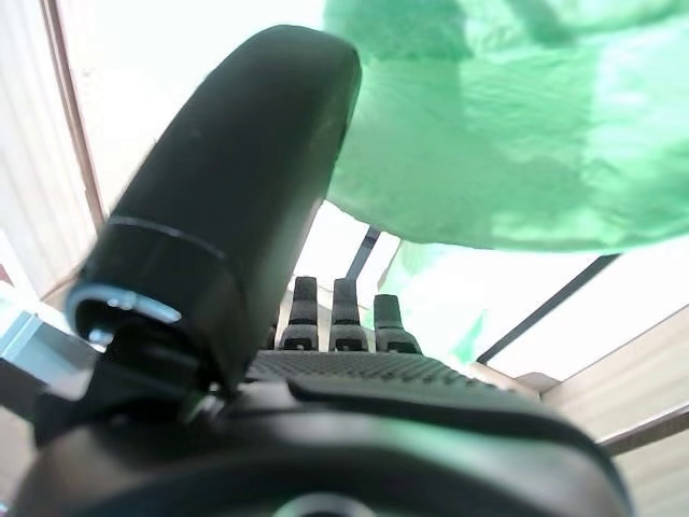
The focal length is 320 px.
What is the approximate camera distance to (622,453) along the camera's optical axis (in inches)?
8.60

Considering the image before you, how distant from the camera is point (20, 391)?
254 millimetres

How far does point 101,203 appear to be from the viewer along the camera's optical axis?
25.7cm

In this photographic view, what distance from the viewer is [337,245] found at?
285mm

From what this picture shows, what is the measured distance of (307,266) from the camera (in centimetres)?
30.9

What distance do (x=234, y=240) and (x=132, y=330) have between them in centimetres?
2.0

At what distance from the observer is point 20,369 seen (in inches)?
10.39

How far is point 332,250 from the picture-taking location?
29.0cm

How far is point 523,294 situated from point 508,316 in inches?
1.04

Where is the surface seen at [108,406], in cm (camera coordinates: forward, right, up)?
(4.7, -3.0, -2.1)

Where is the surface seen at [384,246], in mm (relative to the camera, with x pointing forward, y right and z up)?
(270, 58, 10)

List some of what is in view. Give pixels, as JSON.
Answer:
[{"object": "green leaves", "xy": [506, 140]}]

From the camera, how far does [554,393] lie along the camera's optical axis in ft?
0.977

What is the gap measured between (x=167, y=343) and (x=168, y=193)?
0.077 feet
